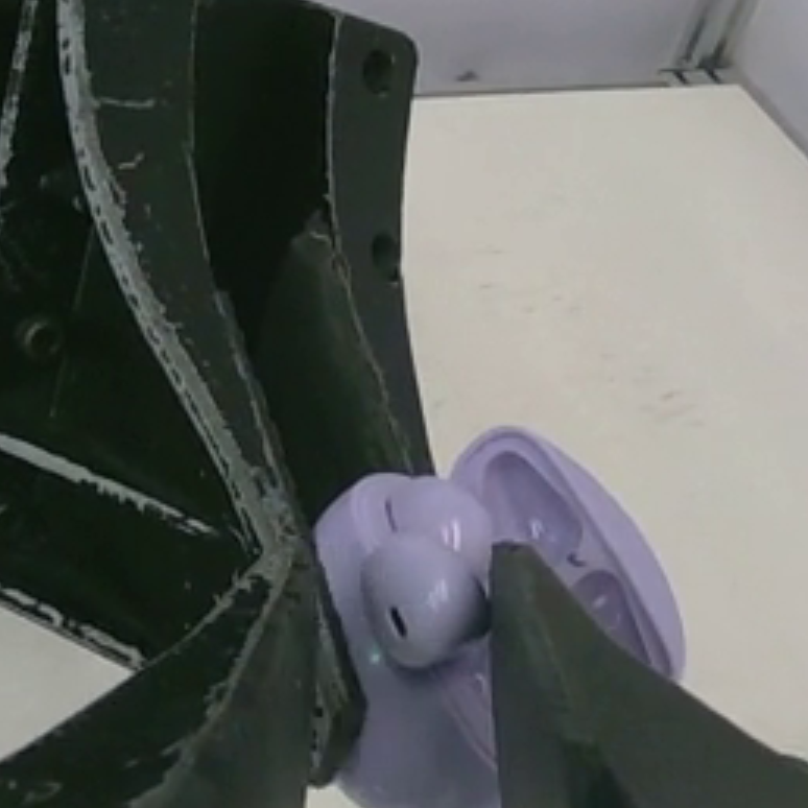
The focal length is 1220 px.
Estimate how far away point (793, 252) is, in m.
0.734
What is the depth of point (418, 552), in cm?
15.2
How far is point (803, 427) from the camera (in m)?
0.629
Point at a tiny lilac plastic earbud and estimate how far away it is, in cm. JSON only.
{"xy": [421, 590], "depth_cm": 14.9}
